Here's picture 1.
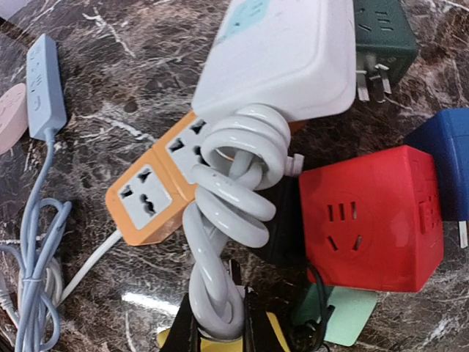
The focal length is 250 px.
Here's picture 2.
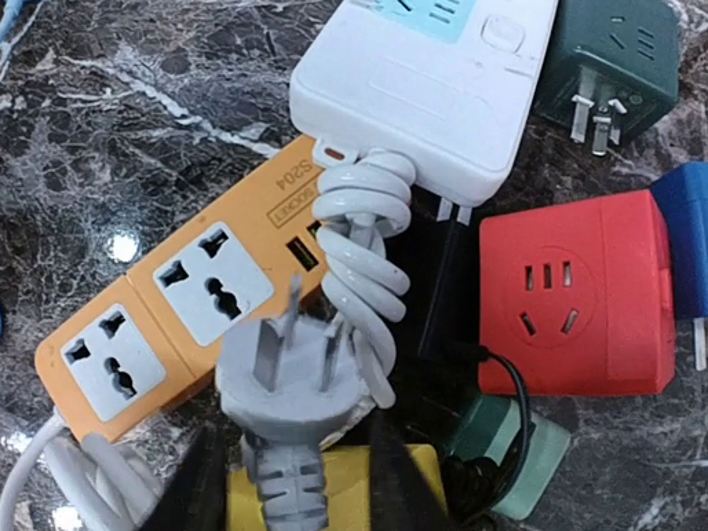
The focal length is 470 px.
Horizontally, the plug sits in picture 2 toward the right.
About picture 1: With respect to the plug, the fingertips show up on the right side of the frame.
